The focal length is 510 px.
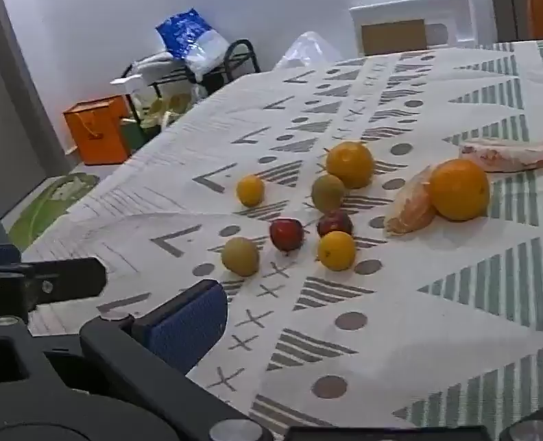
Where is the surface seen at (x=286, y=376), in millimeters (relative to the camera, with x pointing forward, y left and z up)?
(271, -5, -85)

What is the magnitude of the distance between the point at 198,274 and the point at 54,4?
266.8 cm

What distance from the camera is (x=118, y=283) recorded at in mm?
401

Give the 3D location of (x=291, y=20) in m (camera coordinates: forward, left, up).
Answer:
(1.965, -0.061, 0.802)

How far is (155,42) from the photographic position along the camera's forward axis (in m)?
2.322

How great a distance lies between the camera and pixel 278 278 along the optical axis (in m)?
0.347

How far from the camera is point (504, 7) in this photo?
61.19 inches

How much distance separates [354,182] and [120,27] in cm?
231.5

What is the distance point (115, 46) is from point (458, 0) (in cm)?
169.6

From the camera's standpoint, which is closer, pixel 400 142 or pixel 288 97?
pixel 400 142

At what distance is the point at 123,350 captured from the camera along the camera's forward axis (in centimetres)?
8.2

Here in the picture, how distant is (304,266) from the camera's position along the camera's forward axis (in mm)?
349

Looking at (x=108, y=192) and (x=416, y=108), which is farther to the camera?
(x=108, y=192)

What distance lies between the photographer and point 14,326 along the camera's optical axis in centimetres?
8.7

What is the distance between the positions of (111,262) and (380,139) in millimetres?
261

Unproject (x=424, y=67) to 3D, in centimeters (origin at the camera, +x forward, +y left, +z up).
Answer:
(57.3, -18.0, 18.3)

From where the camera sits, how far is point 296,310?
12.35 inches

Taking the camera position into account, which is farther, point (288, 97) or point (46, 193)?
point (46, 193)

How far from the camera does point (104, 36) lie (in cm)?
242.6

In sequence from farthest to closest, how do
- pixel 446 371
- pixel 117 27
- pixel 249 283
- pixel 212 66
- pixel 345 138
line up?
pixel 117 27 > pixel 212 66 > pixel 345 138 > pixel 249 283 > pixel 446 371

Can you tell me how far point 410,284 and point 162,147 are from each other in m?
0.405

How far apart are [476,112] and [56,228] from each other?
44.5 cm

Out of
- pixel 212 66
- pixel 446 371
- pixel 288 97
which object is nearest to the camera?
pixel 446 371
